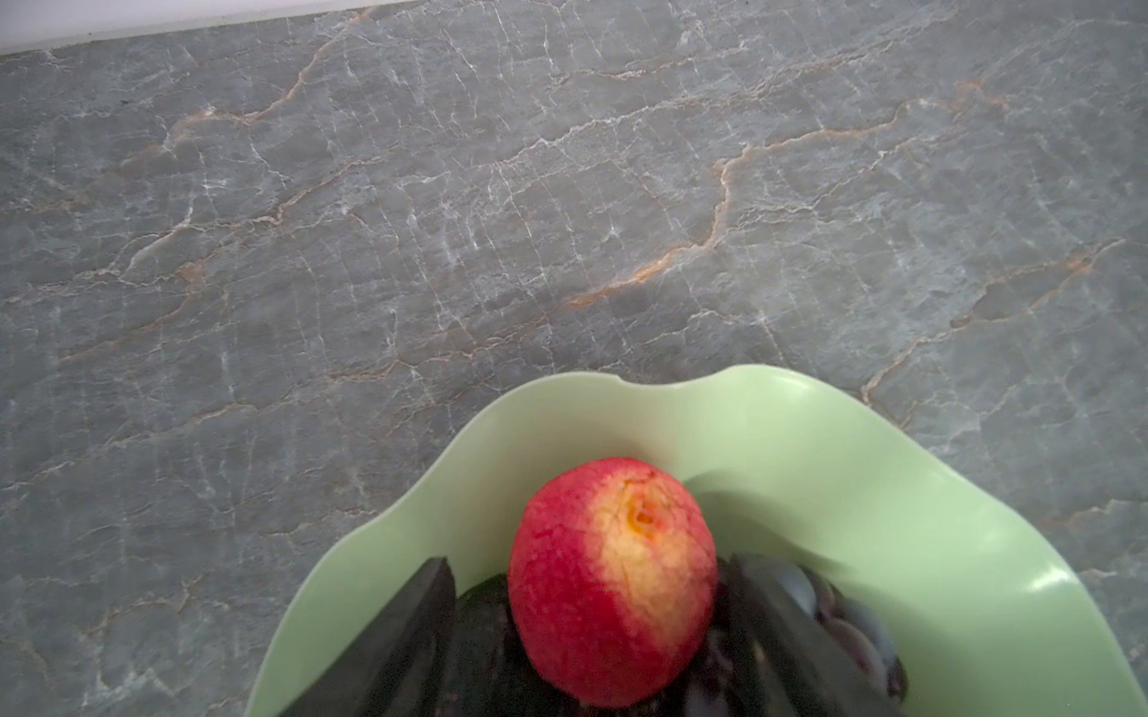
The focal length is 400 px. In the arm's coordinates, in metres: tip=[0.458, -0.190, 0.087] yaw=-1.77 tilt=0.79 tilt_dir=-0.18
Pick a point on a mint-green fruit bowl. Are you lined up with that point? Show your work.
Mint-green fruit bowl: at (811, 484)
Spot straight below the gripper: (575, 586)
Error right in the image ≈ 0.070 m
Error up in the image ≈ 0.021 m
Image right, in the arm's axes = (cos(yaw), sin(yaw)) = (cos(-1.77), sin(-1.77)) = (-0.198, -0.980)
Image up, in the arm's axes = (-sin(yaw), cos(yaw)) = (0.980, -0.198)
Move = error right · image right + error up · image up = 0.070 · (-0.198, -0.980) + 0.021 · (0.980, -0.198) = (0.007, -0.073) m
Goal = tip + move = (0.458, -0.190) + (0.007, -0.073) = (0.465, -0.263) m
Length of the move = √(0.007² + (-0.073)²) = 0.073 m
Lined up (within 0.02 m)? 0.073 ≥ 0.02, so no
